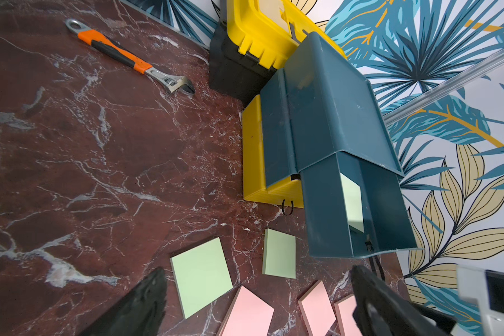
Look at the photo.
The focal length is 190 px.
need to line the fingers up with the green sticky note seen at (198,266), which way, left or right? Tell me briefly.
=> Going by the photo, left.
How far must the end effector move forward until its tips are level with the green sticky note seen at (198,266), in centimetres? Tell me briefly.
=> Approx. 12.9 cm.
Along the approach vector, what's the offset from the TCP to the pink note seen at (315,304), in centimetres? Tell me briefly.
=> About 16.3 cm.
For a straight-on approach to the pink note seen at (315,304), what lateral and vertical repositioning does the gripper need first, in centimetres? Answer in a sentence.
=> Correction is 11.5 cm right and 32.2 cm down.
